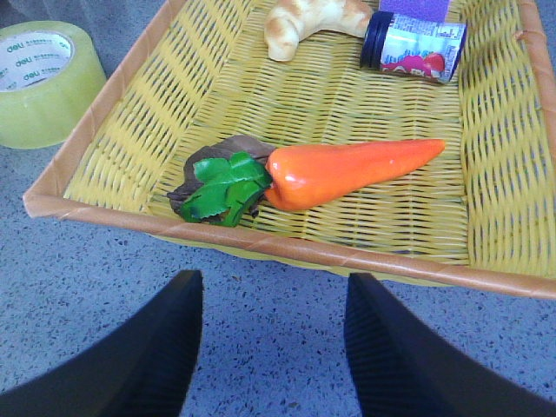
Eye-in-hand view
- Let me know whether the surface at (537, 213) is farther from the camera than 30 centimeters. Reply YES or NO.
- NO.
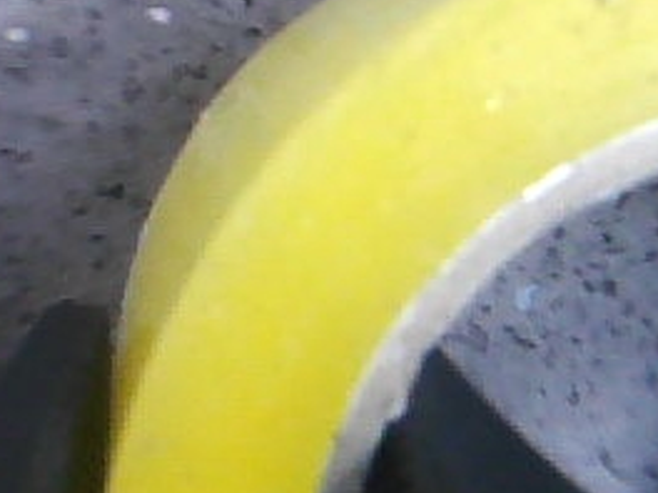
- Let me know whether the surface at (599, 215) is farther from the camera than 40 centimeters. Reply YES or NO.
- NO.
